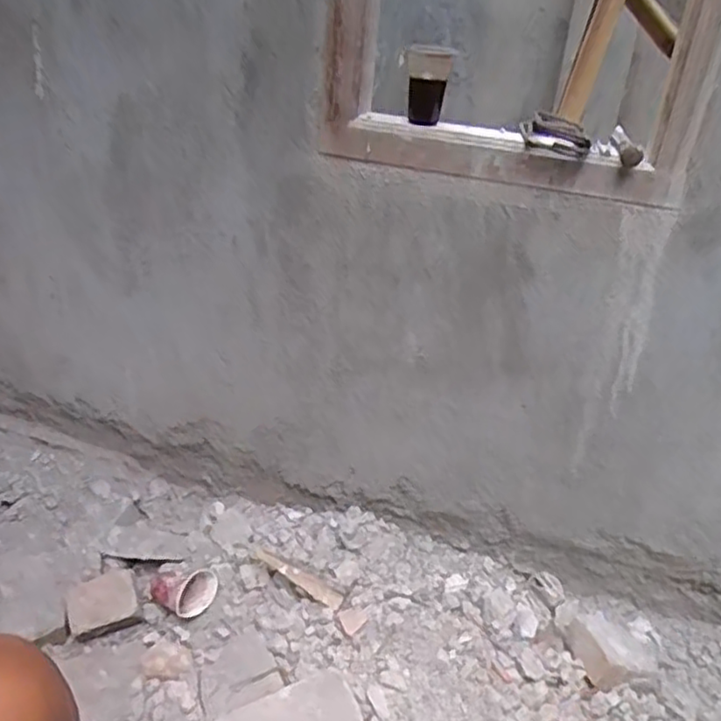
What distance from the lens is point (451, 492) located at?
1.17 meters

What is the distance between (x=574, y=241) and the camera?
0.93m

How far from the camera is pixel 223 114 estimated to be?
38.64 inches

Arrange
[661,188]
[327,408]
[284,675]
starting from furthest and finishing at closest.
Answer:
[327,408], [284,675], [661,188]

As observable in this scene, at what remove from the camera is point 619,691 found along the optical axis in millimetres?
989

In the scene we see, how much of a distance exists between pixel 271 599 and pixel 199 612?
11.9 centimetres

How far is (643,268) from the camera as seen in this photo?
0.92 meters

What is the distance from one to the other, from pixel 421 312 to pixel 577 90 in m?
0.48

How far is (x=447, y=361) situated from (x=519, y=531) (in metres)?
0.33

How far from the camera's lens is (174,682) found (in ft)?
3.24

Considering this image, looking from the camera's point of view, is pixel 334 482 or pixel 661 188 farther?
pixel 334 482

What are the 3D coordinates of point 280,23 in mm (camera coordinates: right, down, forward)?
(-104, -438, 903)

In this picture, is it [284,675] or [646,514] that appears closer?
[284,675]

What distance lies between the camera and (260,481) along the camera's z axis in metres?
1.30

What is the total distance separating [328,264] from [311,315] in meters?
0.08

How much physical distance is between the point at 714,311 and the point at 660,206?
0.16 metres

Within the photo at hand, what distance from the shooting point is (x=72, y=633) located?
1.09 m

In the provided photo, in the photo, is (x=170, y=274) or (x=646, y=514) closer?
(x=646, y=514)

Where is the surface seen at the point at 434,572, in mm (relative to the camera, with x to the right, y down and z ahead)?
(123, 354, 1158)

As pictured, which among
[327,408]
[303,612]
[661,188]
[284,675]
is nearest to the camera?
[661,188]

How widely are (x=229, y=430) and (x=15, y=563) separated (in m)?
0.41

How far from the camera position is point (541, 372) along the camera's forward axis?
1.03 metres

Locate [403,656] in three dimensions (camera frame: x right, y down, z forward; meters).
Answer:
(0.061, 0.417, 0.978)
